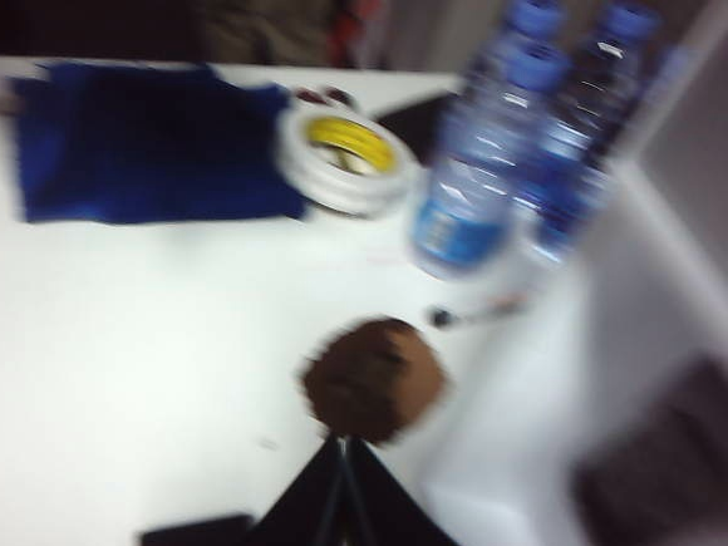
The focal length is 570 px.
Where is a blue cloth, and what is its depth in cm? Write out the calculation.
Pixel: (123, 144)
Opposite edges: (18, 143), (273, 143)
Span in the image = 273 - 18 = 255 px
True span ~ 20.3 cm
Depth = focal length * true span / span in the image = 570 * 20.3 / 255 = 45.4 cm
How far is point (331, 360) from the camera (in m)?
0.354
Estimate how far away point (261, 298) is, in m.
0.383
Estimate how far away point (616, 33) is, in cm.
40.4
